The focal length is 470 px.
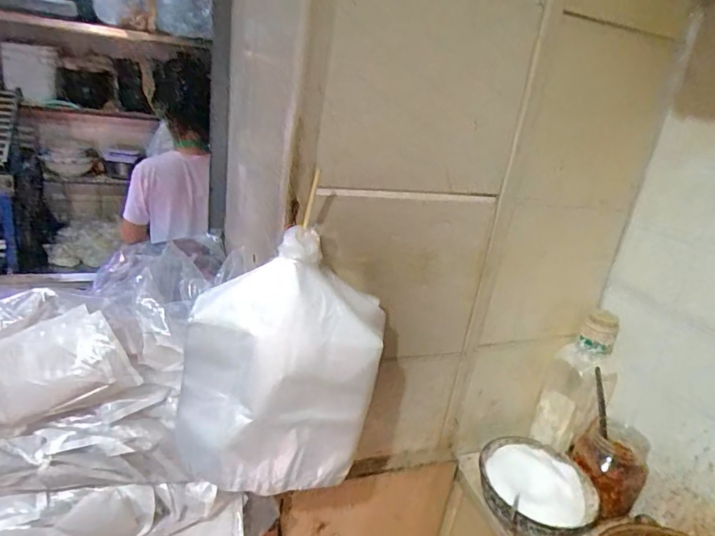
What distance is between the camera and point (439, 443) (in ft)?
2.249

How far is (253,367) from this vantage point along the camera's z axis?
45.8cm

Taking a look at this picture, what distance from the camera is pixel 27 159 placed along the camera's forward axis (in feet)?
7.062

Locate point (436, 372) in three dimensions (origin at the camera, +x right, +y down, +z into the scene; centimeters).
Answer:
(10.6, 13.9, 63.0)

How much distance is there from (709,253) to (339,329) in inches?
17.67

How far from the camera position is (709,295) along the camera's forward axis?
0.554 meters

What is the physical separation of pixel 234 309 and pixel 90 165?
94.32 inches

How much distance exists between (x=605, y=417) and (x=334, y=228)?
472 millimetres

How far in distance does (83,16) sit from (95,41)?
0.198 m

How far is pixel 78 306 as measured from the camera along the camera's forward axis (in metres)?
0.497

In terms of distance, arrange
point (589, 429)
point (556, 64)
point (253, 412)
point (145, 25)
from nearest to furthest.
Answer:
point (253, 412), point (556, 64), point (589, 429), point (145, 25)

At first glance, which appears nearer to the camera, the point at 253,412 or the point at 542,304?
the point at 253,412

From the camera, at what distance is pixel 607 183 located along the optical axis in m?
0.614

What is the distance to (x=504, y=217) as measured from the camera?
567 millimetres

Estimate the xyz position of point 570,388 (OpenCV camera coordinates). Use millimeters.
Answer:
(324, 183, 719)

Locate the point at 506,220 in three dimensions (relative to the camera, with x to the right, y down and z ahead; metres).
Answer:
(0.180, -0.057, 0.569)

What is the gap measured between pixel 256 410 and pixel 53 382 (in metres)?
0.204

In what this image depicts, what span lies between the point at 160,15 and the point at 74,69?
0.497m

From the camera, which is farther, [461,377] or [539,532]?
[461,377]

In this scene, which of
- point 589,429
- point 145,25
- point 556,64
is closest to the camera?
point 556,64

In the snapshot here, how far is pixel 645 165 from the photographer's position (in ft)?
2.045

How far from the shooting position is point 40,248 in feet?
6.911

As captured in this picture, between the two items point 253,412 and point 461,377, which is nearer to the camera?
point 253,412
